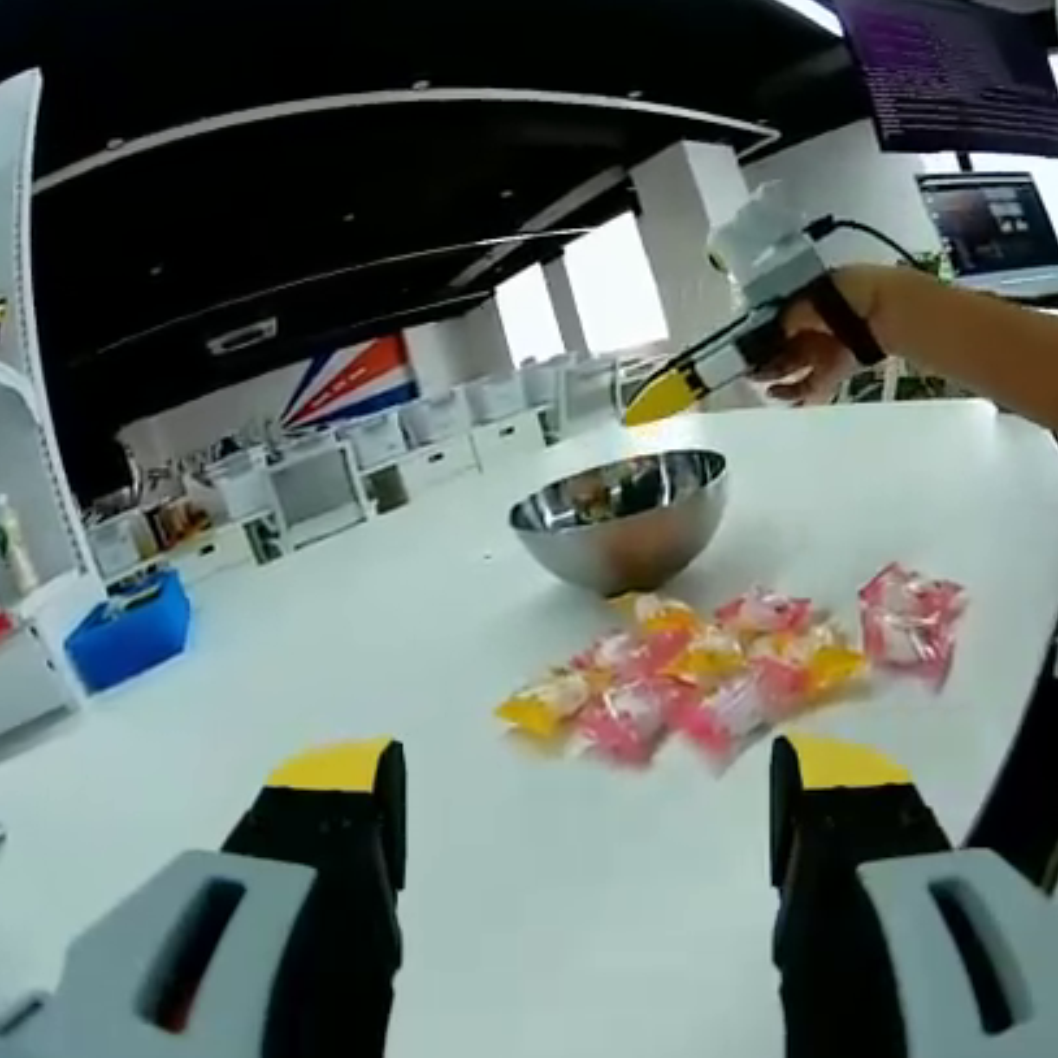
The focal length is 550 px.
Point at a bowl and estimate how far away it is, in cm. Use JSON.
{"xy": [619, 526], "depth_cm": 39.3}
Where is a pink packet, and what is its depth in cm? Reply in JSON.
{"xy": [908, 609], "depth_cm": 29.3}
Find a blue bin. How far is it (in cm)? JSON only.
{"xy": [133, 630], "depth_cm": 56.2}
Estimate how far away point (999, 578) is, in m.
0.300
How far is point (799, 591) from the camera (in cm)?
38.8
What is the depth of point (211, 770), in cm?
32.3
